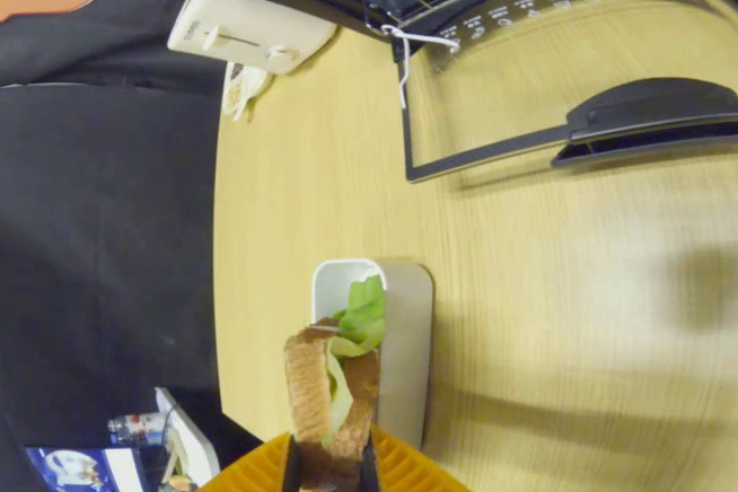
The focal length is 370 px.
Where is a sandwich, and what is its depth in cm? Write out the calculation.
Location: (333, 412)
Edges: (290, 403), (376, 407)
Span in pixels = sqrt((376 - 290)^2 + (407 - 403)^2) = 86 px
Physical span: about 3.1 cm
Depth = focal length * physical span / span in pixels = 370 * 3.1 / 86 = 13.3 cm
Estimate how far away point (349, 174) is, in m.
0.27
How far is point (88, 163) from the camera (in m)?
0.64
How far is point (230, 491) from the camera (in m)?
0.10
